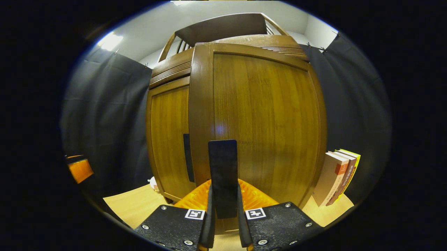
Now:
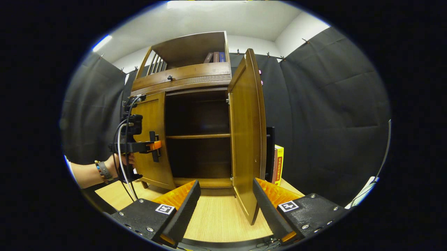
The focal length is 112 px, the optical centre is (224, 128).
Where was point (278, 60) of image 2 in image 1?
[321, 51]
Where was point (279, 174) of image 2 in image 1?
[345, 191]
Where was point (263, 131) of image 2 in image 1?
moved
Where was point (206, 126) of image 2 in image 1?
hidden
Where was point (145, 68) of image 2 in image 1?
hidden
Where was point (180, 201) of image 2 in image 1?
on the gripper
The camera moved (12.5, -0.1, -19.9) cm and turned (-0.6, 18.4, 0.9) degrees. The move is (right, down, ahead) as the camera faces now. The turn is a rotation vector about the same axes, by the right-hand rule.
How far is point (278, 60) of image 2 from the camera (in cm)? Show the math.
In image 1: (321, 51)
Lens distortion: too large to triangulate
Estimated depth ≈ 98.7 cm
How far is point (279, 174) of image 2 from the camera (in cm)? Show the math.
In image 1: (345, 191)
Lens distortion: too large to triangulate
Estimated depth ≈ 50.0 cm
